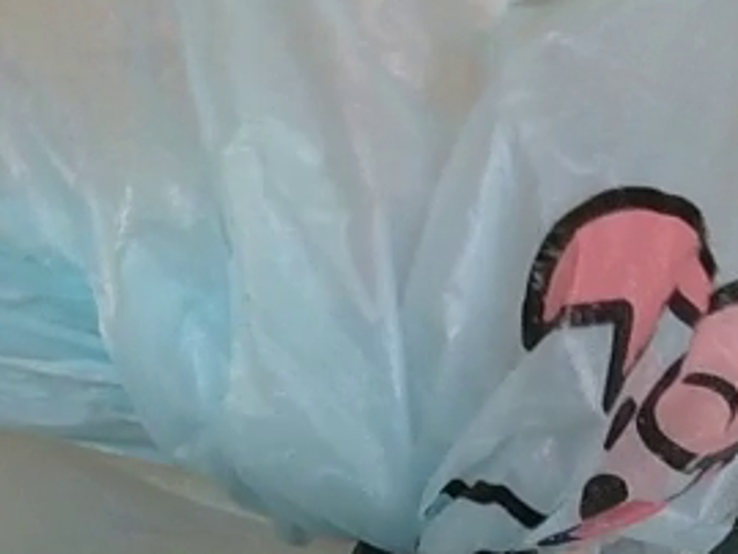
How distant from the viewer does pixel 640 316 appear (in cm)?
11.7

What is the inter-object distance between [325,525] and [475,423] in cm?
2.3

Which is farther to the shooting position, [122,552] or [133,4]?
[122,552]

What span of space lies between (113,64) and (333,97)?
29mm

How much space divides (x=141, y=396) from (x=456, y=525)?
0.133 feet

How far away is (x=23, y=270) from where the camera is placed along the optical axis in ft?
0.445

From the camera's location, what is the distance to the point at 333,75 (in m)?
0.121

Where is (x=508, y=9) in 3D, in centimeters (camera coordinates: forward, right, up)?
(12.0, 1.6, 2.9)

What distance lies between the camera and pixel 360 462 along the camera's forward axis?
114 mm

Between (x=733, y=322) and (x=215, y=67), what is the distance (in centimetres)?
6.5

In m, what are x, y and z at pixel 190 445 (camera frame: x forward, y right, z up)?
(0.127, -0.020, -0.020)

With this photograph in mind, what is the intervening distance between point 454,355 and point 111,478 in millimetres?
69

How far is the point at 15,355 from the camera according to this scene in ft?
0.447

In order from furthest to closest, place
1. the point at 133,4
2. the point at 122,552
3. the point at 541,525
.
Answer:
the point at 122,552, the point at 133,4, the point at 541,525

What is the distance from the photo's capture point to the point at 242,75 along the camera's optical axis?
12.3 centimetres

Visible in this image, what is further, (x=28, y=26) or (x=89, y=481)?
(x=89, y=481)

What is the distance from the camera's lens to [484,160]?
0.117 meters

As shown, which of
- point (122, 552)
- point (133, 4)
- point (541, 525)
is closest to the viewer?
point (541, 525)

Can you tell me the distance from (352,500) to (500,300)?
0.027 metres

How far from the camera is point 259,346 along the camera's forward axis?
0.385 ft

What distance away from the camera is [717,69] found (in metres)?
0.123

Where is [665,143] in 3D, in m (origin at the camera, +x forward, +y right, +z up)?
(0.121, 0.034, 0.015)

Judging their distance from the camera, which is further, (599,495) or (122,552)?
(122,552)
